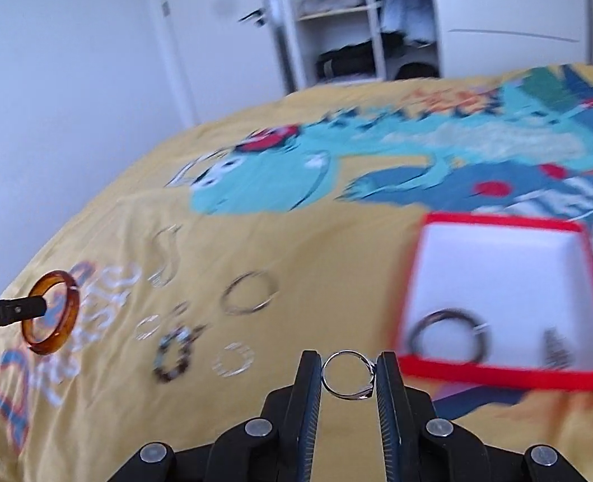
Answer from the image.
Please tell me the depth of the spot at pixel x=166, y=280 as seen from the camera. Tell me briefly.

Around 51.1 centimeters.

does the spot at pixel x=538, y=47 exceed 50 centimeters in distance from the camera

yes

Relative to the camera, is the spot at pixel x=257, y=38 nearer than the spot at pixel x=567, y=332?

no

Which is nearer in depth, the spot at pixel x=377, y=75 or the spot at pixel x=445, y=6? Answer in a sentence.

The spot at pixel x=445, y=6 is closer.

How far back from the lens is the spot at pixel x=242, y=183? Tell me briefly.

Looks like 70.5 centimeters.

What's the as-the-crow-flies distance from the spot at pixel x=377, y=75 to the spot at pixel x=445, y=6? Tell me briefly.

About 49.2 centimeters.

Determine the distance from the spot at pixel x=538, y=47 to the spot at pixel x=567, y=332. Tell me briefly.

~151.1 centimeters

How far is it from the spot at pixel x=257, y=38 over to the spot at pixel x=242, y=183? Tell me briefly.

Close to 159.2 centimeters.

